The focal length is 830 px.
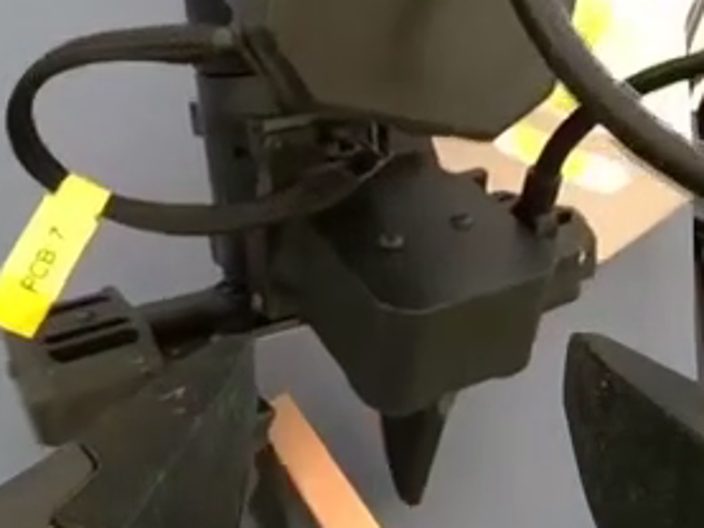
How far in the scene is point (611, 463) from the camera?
0.093 metres

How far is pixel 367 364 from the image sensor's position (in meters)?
0.191

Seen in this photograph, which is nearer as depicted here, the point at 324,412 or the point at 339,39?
the point at 339,39

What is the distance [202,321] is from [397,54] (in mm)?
117

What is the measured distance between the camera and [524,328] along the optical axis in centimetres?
19.4

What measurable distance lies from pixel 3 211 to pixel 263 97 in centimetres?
15.2

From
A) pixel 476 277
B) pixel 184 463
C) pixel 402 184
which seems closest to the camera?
pixel 184 463

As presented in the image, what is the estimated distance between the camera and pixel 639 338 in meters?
0.382

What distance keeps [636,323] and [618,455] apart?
0.312 meters

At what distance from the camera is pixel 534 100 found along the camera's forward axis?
0.154m

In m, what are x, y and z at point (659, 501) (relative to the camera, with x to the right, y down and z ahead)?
(0.031, 0.024, 0.083)

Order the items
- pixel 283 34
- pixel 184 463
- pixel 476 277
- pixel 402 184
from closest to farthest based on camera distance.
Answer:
pixel 184 463 → pixel 283 34 → pixel 476 277 → pixel 402 184

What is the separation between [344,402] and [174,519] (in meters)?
0.246

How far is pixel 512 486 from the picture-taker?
0.319 m

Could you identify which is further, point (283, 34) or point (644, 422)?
point (283, 34)

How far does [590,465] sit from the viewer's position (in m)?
0.099

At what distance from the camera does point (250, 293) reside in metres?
0.233

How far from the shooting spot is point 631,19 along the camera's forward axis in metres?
0.438

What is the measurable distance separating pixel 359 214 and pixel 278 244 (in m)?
0.028

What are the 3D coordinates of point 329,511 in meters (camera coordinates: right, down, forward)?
(-0.008, 0.081, 0.273)

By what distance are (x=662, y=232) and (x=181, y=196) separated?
243 mm

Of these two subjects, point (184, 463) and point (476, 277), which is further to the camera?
point (476, 277)

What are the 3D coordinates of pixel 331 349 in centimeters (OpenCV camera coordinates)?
(-0.5, 2.1, 20.5)
